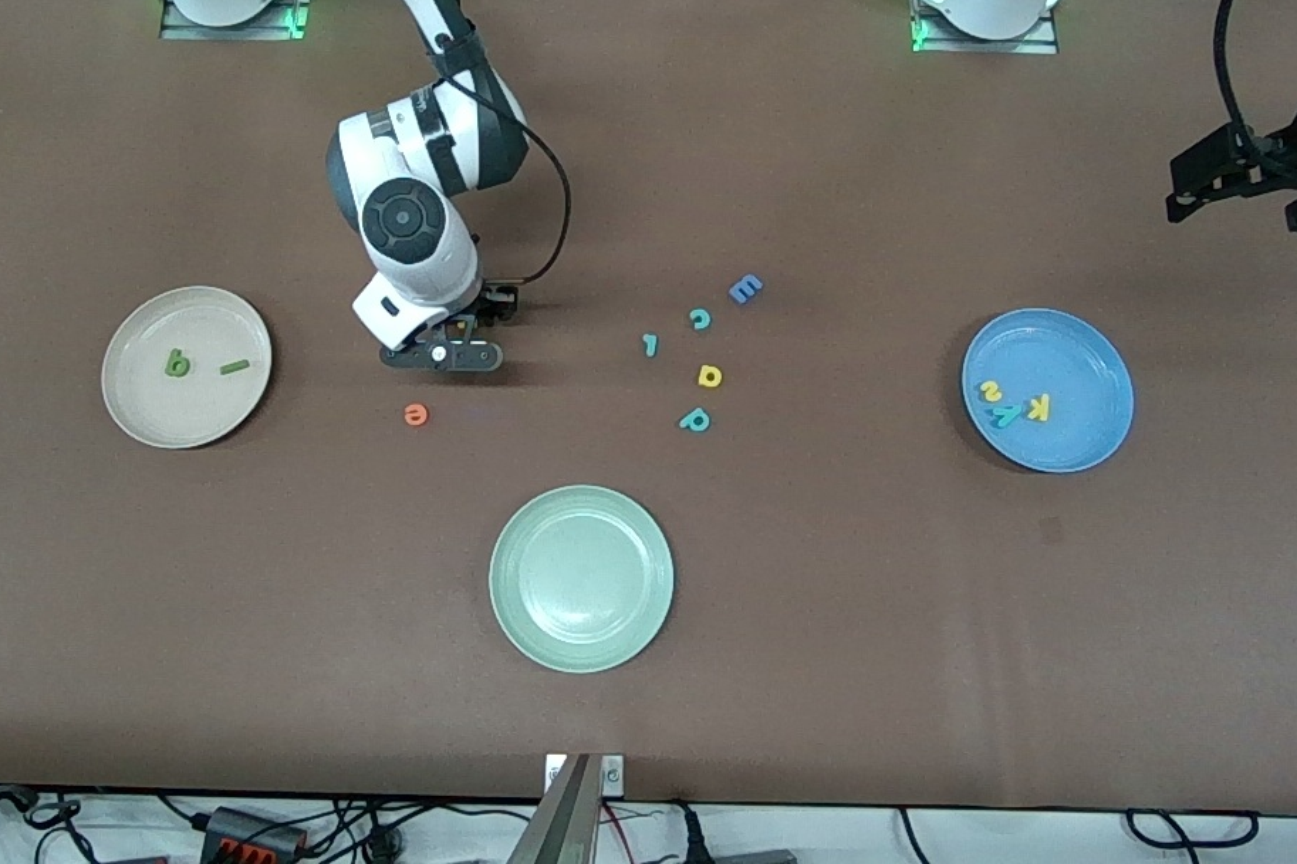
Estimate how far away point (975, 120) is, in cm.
121.4
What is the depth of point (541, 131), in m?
1.22
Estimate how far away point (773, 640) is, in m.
1.01
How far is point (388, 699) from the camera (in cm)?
99.1
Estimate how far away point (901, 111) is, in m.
1.22
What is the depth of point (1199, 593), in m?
1.03
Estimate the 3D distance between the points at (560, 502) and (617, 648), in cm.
17.0
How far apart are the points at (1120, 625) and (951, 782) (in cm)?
25.7
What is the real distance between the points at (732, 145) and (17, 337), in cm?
91.9
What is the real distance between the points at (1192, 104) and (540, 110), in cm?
86.3
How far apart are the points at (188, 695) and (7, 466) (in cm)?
34.9
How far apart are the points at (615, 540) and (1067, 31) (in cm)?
92.4
